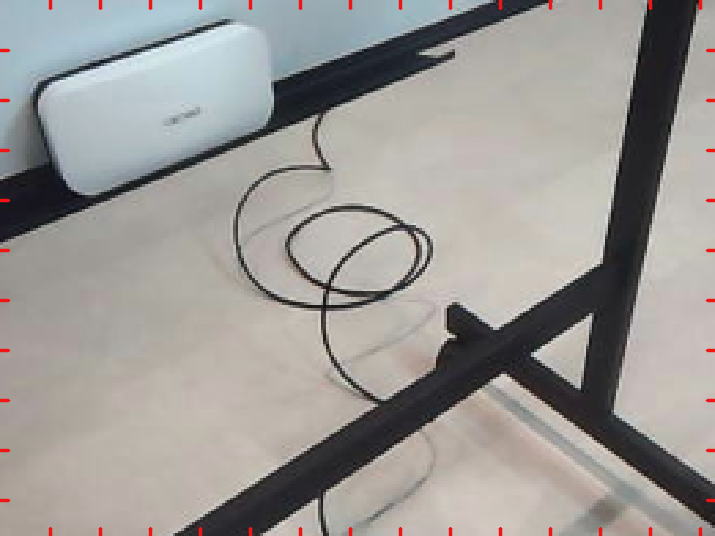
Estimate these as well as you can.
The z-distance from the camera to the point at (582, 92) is 2.0m.
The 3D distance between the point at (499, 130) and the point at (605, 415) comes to 0.9m.
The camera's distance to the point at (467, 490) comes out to 1.2m.
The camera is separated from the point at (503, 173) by 1.8m.
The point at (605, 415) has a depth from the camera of 1.2m.
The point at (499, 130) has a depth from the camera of 1.9m.
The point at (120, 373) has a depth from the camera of 1.4m.
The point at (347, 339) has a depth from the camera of 1.4m.
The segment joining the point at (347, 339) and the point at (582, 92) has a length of 0.9m.
